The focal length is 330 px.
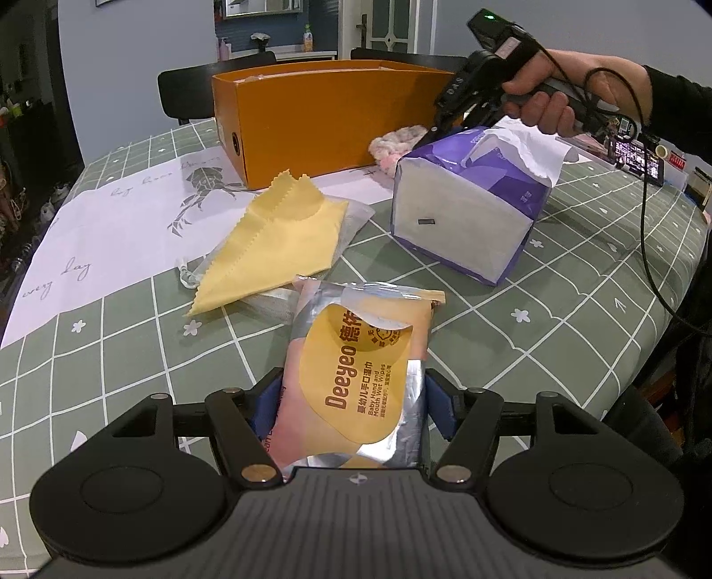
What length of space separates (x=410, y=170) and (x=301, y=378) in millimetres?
156

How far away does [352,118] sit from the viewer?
31.6 centimetres

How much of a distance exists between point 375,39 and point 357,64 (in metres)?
1.619

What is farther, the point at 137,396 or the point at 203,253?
the point at 203,253

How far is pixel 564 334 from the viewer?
7.49 inches

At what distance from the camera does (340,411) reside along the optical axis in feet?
0.390

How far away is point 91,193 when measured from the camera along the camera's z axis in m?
0.358

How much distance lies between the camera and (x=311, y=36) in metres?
1.841

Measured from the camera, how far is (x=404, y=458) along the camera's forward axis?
0.109 m

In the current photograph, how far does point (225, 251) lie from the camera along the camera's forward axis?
20.7 centimetres

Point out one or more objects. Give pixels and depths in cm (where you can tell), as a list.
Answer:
- yellow cloth (276, 249): 22.1 cm
- ball (396, 140): 33.2 cm
- orange box (325, 120): 30.4 cm
- purple tissue pack (472, 209): 19.5 cm
- phone (640, 155)
- white printed runner (111, 209): 31.3 cm

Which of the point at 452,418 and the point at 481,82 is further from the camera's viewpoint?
the point at 481,82

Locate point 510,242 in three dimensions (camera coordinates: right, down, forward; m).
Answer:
(0.096, -0.034, 0.192)

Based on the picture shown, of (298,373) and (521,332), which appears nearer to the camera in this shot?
(298,373)

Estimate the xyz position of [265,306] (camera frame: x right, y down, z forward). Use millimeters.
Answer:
(-57, 6, 200)

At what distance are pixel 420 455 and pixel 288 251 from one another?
0.159 meters

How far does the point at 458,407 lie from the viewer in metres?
0.099

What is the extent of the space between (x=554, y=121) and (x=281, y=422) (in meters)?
0.344
